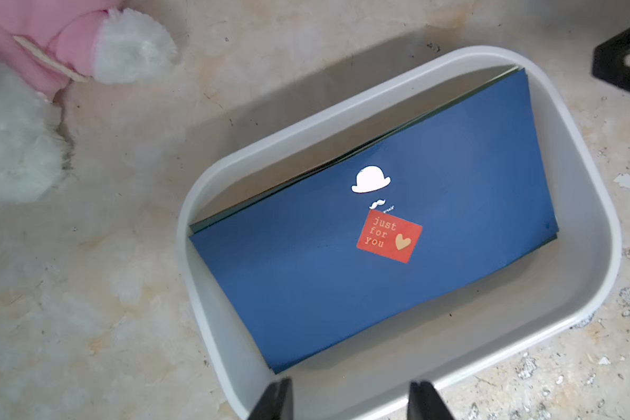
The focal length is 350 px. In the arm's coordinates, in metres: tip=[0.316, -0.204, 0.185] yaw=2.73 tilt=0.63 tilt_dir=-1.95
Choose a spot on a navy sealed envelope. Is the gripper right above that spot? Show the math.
Navy sealed envelope: pixel (336, 286)
Spot straight below the gripper: (363, 314)
Gap right in the picture ≈ -0.017 m
Gap up in the picture ≈ 0.018 m
Picture right, in the arm's axes = (cos(yaw), sin(yaw)) = (cos(2.73), sin(2.73)) = (-0.916, 0.400)
Picture up, in the arm's axes = (-sin(yaw), cos(yaw)) = (-0.400, -0.916)
Move = gap right × picture right + gap up × picture up = -0.017 × (-0.916, 0.400) + 0.018 × (-0.400, -0.916) = (0.008, -0.023) m
Target = tip + move = (0.316, -0.204) + (0.008, -0.023) = (0.324, -0.227) m
Distance to move = √(0.008² + (-0.023)²) = 0.024 m
Lined up (within 0.02 m)? 0.024 ≥ 0.02, so no
